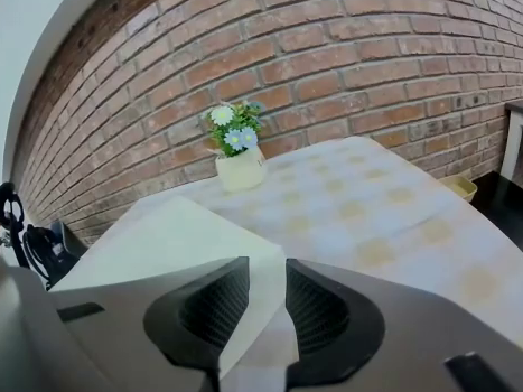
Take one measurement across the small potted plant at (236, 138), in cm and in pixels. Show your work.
Physical size ≈ 17.4 cm
Opposite edges: (236, 103), (237, 189)
Size in the image = √((237 − 236)² + (189 − 103)²) = 86 px
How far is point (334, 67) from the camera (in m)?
0.35
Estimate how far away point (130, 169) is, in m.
0.49
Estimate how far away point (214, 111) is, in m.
0.27
